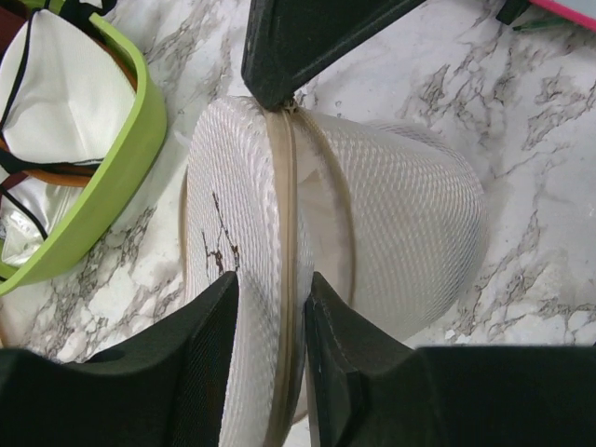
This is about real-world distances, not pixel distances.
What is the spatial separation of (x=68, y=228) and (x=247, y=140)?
0.878ft

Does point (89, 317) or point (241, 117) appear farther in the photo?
point (89, 317)

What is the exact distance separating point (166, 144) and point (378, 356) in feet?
1.286

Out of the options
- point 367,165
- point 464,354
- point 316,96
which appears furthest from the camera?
point 316,96

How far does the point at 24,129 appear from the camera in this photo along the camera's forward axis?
351 millimetres

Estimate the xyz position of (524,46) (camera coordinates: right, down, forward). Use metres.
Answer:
(0.193, -0.151, 0.347)

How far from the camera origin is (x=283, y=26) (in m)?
0.119

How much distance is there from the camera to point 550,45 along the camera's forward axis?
0.342 meters

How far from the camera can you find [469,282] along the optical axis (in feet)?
1.010

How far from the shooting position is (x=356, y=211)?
0.547ft

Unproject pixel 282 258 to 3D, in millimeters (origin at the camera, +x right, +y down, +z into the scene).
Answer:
(-5, 11, 123)

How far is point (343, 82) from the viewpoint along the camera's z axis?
1.256 ft

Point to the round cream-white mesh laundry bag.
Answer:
(394,206)

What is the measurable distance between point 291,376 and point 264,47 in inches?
3.97

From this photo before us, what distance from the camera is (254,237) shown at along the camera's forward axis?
0.459 feet

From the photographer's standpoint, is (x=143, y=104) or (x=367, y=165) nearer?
(x=367, y=165)

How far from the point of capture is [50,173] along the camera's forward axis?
36.2cm

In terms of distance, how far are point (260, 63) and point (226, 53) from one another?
13.06 inches
